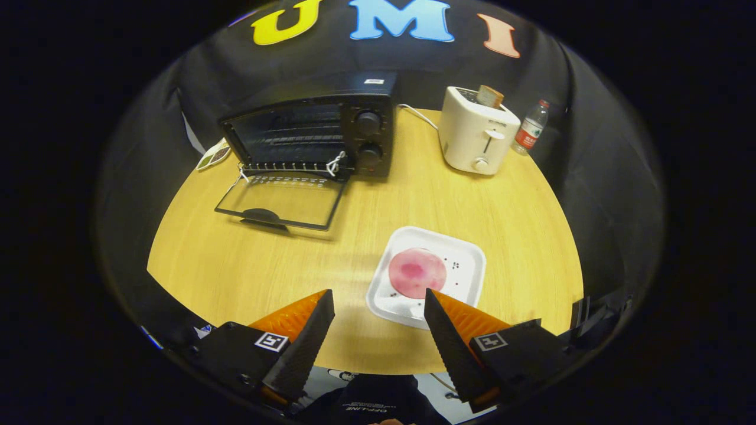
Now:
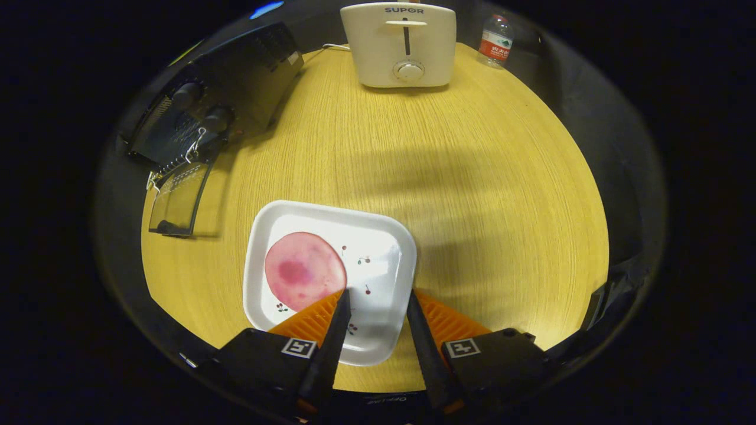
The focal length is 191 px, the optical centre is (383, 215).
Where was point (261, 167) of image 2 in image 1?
[381, 202]
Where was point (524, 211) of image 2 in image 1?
[527, 252]
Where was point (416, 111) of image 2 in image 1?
[477, 190]
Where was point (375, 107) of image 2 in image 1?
[455, 182]
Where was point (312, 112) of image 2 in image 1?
[414, 174]
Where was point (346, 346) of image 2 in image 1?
hidden
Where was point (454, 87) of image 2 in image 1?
[496, 175]
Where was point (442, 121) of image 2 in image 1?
[490, 199]
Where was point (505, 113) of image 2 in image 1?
[523, 195]
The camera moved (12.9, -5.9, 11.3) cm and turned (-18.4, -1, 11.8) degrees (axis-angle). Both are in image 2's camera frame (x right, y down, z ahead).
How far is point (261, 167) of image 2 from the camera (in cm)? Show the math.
Same point in image 1: (381, 202)
Lens distortion: too large to triangulate
Depth ≈ 18.4 cm
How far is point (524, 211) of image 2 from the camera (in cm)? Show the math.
Same point in image 1: (527, 252)
Lens distortion: too large to triangulate
Depth ≈ 14.8 cm
